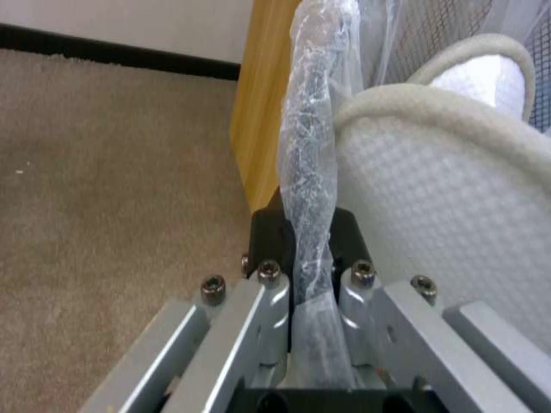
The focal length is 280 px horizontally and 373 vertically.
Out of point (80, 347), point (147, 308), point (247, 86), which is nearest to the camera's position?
point (80, 347)

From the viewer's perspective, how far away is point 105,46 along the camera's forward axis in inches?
29.49

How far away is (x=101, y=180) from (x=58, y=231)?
0.11m

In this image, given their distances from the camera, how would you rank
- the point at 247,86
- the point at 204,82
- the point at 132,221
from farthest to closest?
1. the point at 204,82
2. the point at 247,86
3. the point at 132,221

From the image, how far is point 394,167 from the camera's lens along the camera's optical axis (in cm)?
12.9

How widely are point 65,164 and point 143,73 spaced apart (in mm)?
332

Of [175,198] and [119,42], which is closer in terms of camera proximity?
[175,198]

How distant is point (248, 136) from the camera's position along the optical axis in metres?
0.65

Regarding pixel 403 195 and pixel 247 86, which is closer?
pixel 403 195

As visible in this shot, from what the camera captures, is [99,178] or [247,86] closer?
[99,178]

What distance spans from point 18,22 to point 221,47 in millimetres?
494

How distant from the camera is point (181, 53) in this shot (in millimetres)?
835

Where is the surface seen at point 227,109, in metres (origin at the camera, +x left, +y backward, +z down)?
(0.142, -0.834, -0.224)

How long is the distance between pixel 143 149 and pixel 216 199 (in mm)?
190

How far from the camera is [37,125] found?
22.90 inches

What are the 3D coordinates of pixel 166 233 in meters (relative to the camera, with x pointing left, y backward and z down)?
(0.211, -0.547, 0.035)

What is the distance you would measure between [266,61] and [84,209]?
0.41m

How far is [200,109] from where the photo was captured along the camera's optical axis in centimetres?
79.2

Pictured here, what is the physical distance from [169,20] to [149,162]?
0.35 m

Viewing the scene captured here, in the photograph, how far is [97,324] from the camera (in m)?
0.42

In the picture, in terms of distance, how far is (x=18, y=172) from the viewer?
512 mm

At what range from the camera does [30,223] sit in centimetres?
46.9

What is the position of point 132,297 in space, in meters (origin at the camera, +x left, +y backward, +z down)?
(0.235, -0.462, 0.110)
